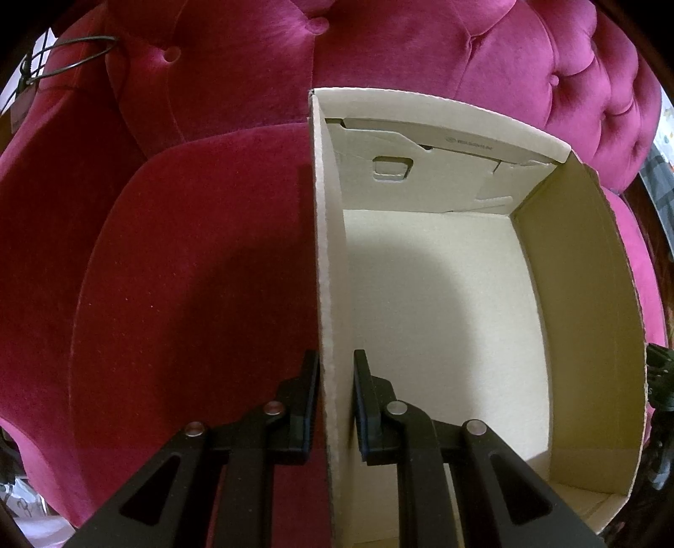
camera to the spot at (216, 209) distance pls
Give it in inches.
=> approx. 8.9 inches
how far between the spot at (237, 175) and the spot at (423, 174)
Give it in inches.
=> approx. 7.3 inches
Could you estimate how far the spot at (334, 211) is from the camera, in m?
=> approx. 0.101 meters
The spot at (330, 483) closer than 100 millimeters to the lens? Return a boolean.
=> true
